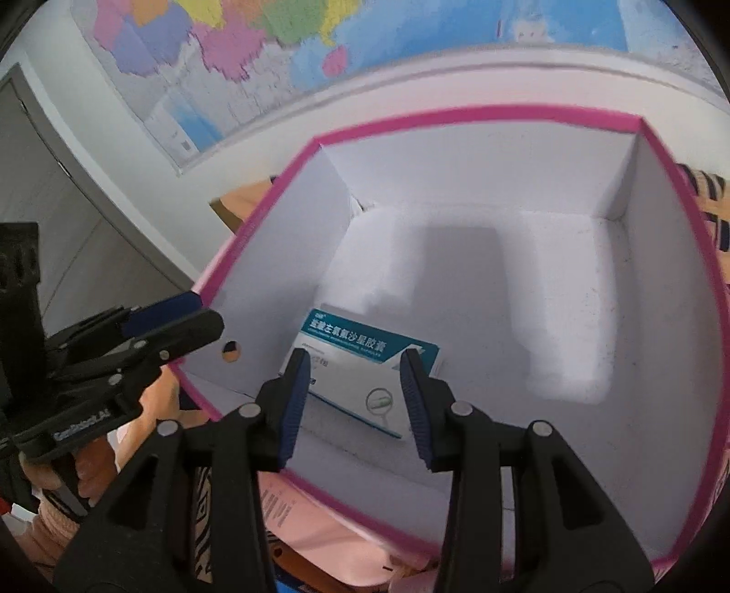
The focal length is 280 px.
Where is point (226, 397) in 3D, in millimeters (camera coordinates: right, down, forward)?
(-87, 75, 166)

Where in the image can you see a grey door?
(46, 191)

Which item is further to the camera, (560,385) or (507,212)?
(507,212)

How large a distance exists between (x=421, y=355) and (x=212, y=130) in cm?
45.0

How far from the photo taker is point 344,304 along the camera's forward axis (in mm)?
252

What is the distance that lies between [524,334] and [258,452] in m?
0.176

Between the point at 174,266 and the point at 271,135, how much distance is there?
3.776ft

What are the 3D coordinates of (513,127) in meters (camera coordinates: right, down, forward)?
(0.114, -0.113, 0.153)

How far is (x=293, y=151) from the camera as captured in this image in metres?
0.347

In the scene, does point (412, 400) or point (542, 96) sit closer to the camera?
point (412, 400)

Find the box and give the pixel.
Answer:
[680, 191]

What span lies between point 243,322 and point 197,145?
0.409 m

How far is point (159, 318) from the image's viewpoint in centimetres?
14.9

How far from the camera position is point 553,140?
14.2 cm

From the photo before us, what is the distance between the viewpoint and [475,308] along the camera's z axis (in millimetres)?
193

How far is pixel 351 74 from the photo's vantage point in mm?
219

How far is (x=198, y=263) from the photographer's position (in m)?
1.158

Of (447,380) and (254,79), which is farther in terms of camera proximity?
(254,79)

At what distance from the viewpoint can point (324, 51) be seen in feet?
0.667
